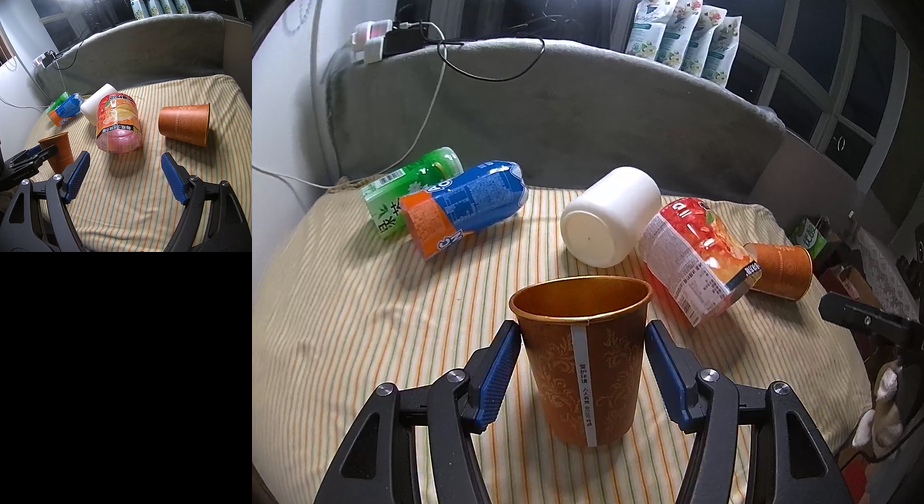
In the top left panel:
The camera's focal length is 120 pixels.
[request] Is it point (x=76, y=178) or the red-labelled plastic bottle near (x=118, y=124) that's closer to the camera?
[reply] Point (x=76, y=178), I think.
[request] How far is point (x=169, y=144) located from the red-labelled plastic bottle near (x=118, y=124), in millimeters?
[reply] ~103 mm
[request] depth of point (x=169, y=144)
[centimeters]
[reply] 20.8 cm or so.
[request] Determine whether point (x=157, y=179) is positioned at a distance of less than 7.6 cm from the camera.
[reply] Nope.
